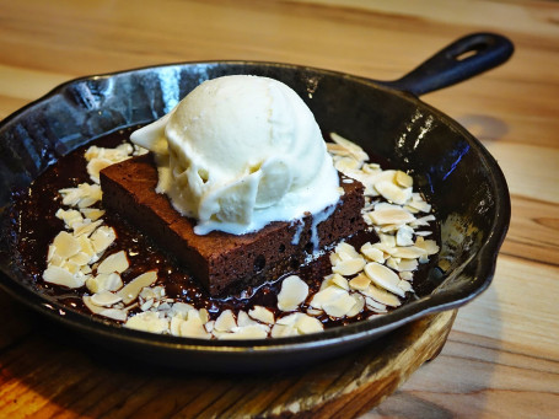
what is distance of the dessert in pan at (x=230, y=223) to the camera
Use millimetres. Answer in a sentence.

The depth of the dessert in pan at (x=230, y=223) is 347 millimetres.

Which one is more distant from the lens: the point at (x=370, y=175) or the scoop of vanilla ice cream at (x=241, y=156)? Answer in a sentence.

Between the scoop of vanilla ice cream at (x=241, y=156) and the point at (x=370, y=175), the one that lies farther from the camera is the point at (x=370, y=175).

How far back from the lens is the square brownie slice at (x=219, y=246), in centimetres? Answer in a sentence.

Along the camera's viewing axis, the square brownie slice at (x=219, y=246) is 34.1 centimetres out.

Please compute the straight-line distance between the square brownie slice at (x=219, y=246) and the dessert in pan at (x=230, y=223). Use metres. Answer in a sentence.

The 3D distance between the square brownie slice at (x=219, y=246) and the dessert in pan at (x=230, y=223) comes to 0.011 metres.

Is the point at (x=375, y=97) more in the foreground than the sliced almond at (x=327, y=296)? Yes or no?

No

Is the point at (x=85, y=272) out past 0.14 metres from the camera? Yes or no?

Yes

